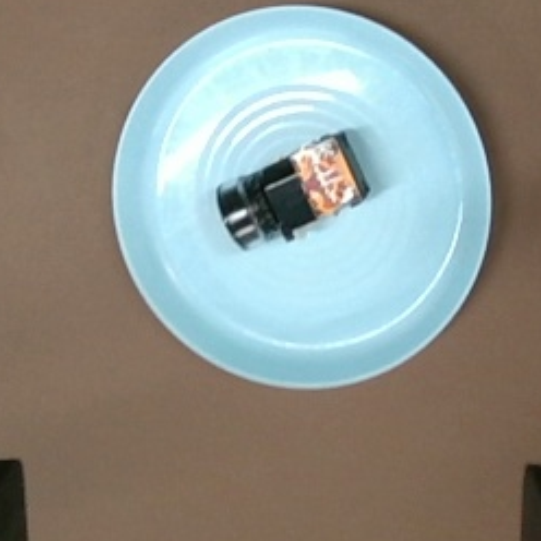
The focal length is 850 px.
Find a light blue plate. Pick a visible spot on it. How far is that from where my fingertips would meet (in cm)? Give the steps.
Where the fingertips would meet: at (274, 510), depth: about 16.4 cm
Light blue plate: at (323, 310), depth: about 42.2 cm
Ahead = object depth - fingertip depth = 42.2 - 16.4 = 25.8 cm
Right of the fingertips: about 0.9 cm
Down from the fingertips: about -0.2 cm
Straight-line distance = sqrt(ahead^2 + right^2 + down^2) = sqrt(25.8^2 + 0.9^2 + (-0.2)^2) = 25.8 cm
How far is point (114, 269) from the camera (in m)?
0.445
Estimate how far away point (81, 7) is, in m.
0.427
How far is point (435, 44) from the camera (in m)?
0.400
